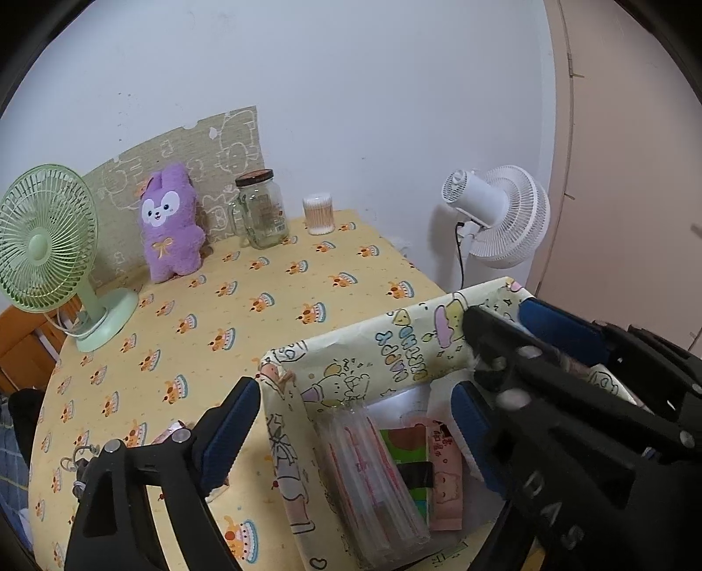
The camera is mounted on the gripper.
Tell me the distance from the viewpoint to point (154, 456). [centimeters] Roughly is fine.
The depth is 6cm.

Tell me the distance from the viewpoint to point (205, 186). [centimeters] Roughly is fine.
The depth is 47cm.

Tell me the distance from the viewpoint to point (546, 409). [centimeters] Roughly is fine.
The depth is 5cm.

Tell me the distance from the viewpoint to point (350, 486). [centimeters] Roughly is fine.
The depth is 12cm.

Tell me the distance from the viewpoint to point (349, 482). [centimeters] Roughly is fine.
The depth is 13cm.

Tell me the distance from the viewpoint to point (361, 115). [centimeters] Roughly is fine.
The depth is 50cm.

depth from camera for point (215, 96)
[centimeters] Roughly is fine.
Somewhere near 36cm.

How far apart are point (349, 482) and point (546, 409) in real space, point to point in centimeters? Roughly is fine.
Just about 11cm.

